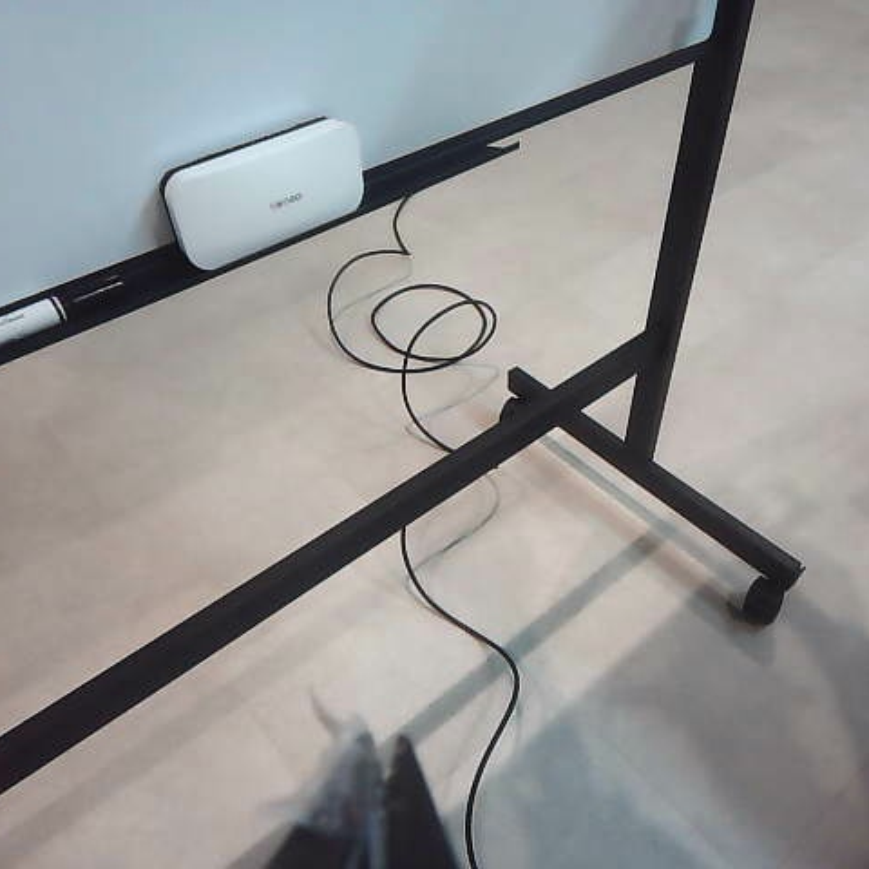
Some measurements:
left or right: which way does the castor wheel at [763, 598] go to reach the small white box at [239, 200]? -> left
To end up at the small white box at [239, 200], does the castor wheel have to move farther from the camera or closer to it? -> closer
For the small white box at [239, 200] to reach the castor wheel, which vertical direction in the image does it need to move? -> down
